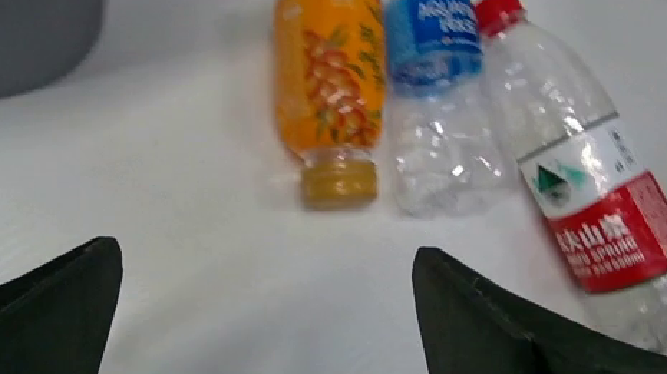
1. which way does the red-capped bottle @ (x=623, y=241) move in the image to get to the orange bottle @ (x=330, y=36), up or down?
Up.
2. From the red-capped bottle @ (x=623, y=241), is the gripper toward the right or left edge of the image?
Left.
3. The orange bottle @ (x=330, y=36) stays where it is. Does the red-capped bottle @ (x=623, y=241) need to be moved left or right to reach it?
Left.
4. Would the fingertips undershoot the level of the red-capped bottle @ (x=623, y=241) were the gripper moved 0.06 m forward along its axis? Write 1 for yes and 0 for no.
1
